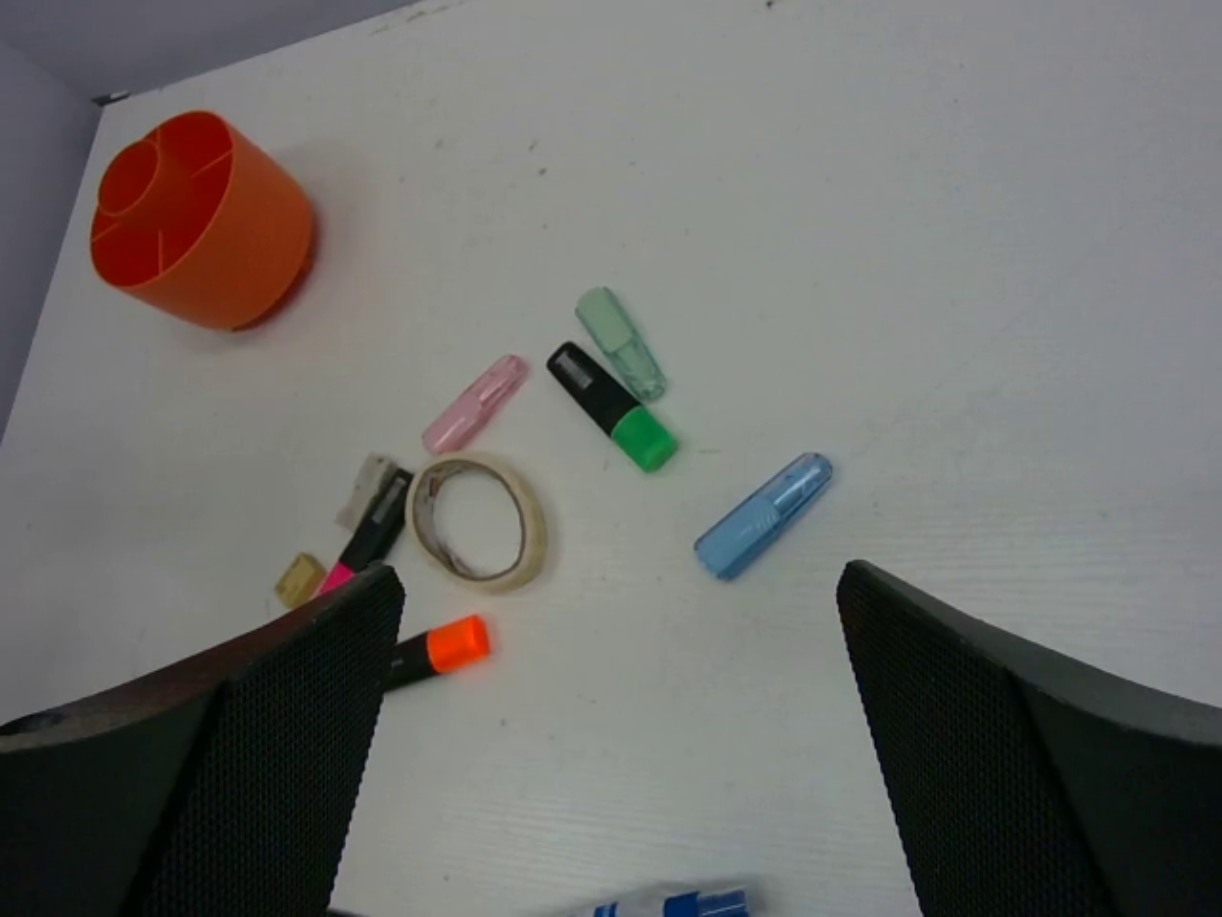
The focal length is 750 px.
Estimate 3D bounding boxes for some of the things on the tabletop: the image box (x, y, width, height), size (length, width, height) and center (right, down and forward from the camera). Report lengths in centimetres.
black and green highlighter: [546, 342, 132, 130], [10.4, 2.5, 1.6], [0.0, -3.2, 45.3] cm

